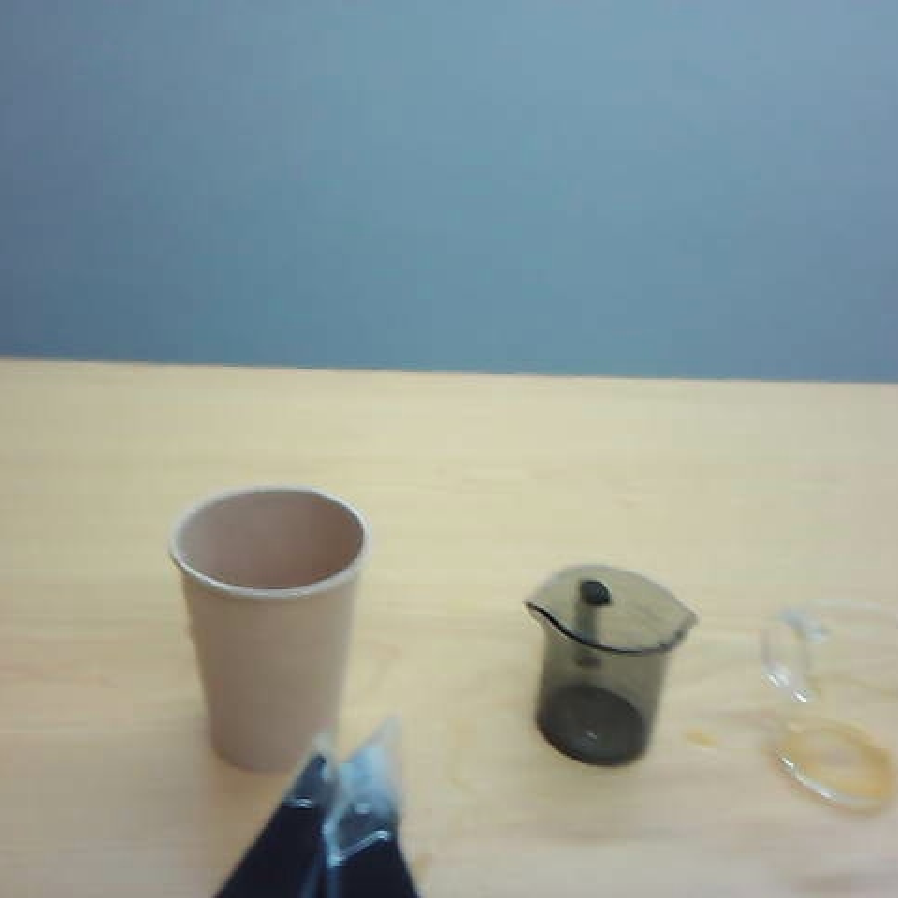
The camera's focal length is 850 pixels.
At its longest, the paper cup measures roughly 110 millimetres.
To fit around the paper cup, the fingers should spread 56 millimetres.
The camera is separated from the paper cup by 355 millimetres.
